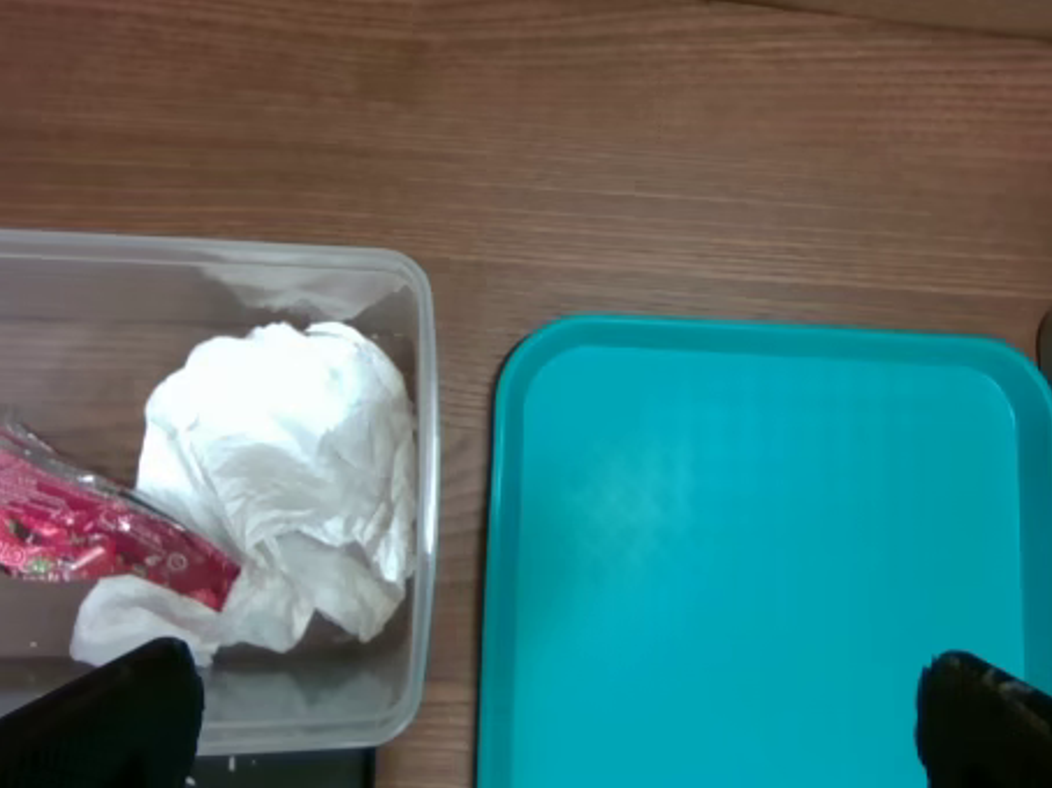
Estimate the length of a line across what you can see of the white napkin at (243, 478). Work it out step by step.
Physical size ~ 13.9 cm
Edge pixels: (243, 339), (243, 643)
Size in the image = 643 - 339 = 304 px
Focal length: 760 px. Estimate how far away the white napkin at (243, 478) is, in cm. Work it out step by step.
Distance from the camera = focal length * physical size / size in the image = 760 * 13.9 / 304 = 34.8 cm
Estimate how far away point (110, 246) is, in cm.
28.0
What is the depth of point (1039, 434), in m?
0.412
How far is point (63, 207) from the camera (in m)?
0.372
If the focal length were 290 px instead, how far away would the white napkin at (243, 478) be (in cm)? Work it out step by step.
Distance from the camera = focal length * physical size / size in the image = 290 * 13.9 / 304 = 13.3 cm
